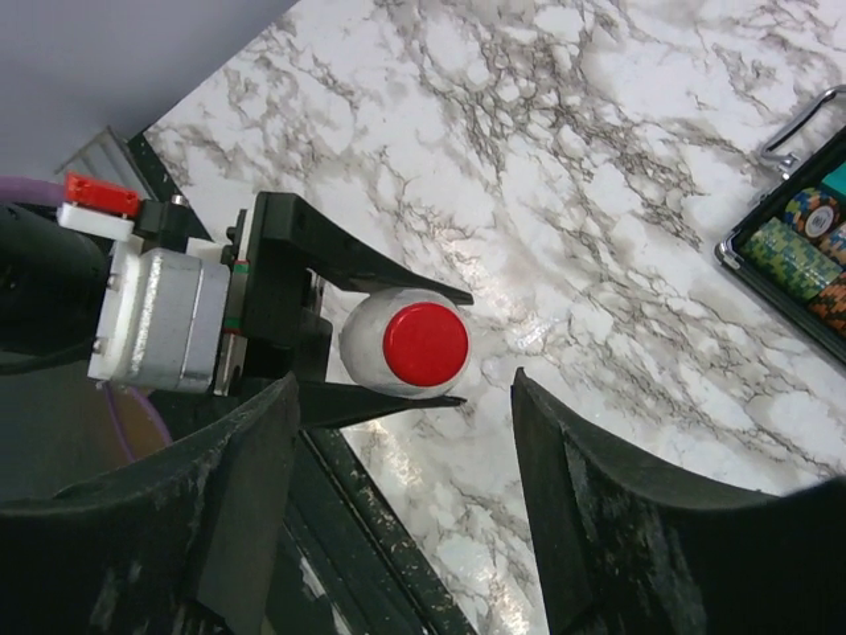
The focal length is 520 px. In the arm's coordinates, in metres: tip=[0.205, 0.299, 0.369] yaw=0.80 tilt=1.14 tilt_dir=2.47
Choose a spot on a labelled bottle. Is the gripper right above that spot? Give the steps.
Labelled bottle: at (406, 336)
Where the gripper would land: (499, 434)
Error right in the picture ≈ -0.008 m
Error up in the picture ≈ 0.023 m
Picture right, in the arm's axes = (cos(yaw), sin(yaw)) = (cos(0.80), sin(0.80)) = (0.697, 0.717)
Picture up, in the arm's axes = (-sin(yaw), cos(yaw)) = (-0.717, 0.697)
Move = error right · picture right + error up · picture up = -0.008 · (0.697, 0.717) + 0.023 · (-0.717, 0.697) = (-0.022, 0.010) m
Target = tip + move = (0.205, 0.299) + (-0.022, 0.010) = (0.183, 0.309) m
Length of the move = √((-0.022)² + 0.010²) = 0.024 m
Lined up (within 0.02 m)? 0.024 ≥ 0.02, so no
